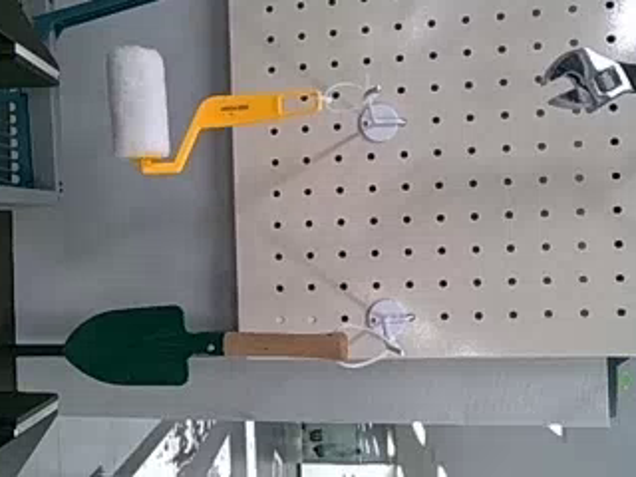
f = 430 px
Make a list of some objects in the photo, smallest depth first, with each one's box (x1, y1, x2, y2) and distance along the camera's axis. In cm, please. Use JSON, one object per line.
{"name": "yellow paint roller", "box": [107, 46, 324, 175], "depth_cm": 30.6}
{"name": "green garden trowel", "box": [14, 306, 348, 386], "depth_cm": 32.5}

